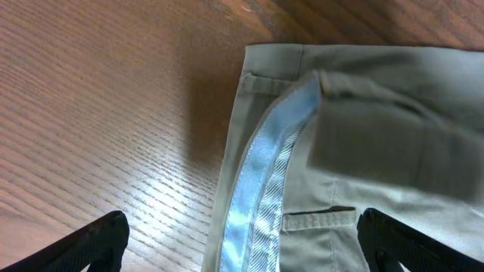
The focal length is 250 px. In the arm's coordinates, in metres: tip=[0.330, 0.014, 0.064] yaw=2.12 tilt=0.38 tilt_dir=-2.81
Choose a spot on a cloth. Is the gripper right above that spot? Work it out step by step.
Cloth: at (387, 151)
Spot straight below the gripper: (232, 175)
Error right in the image ≈ 0.111 m
Error up in the image ≈ 0.017 m
Image right, in the arm's axes = (cos(yaw), sin(yaw)) = (cos(2.12), sin(2.12)) = (-0.522, 0.853)
Image up, in the arm's axes = (-sin(yaw), cos(yaw)) = (-0.853, -0.522)
Move = error right * image right + error up * image up = 0.111 * (-0.522, 0.853) + 0.017 * (-0.853, -0.522) = (-0.072, 0.086) m
New position = tip + move = (0.330, 0.014) + (-0.072, 0.086) = (0.258, 0.100) m
Length of the move = sqrt((-0.072)^2 + 0.086^2) = 0.112 m
Lined up (within 0.02 m)? 0.112 >= 0.02, so no
